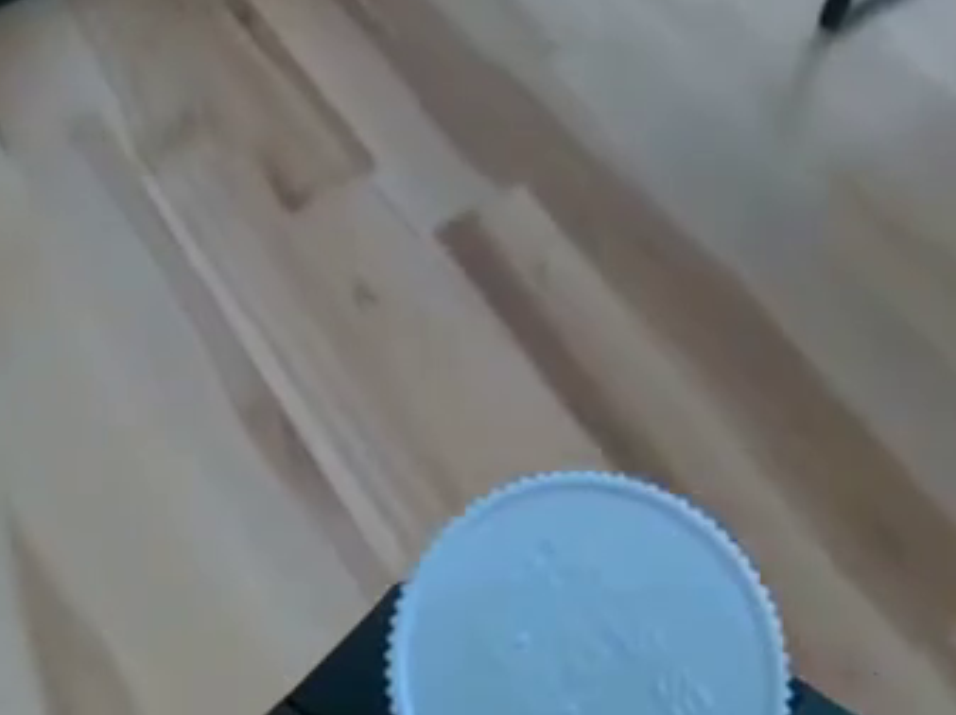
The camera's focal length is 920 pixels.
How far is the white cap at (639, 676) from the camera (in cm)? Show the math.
Physical size: about 2.6 cm
Endpoints: (390, 676), (787, 676)
Apparent size = 787 - 390 = 397 px
Depth = focal length * physical size / apparent size = 920 * 2.6 / 397 = 6.0 cm
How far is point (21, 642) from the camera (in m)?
0.311
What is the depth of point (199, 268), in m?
0.367
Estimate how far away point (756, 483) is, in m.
0.324
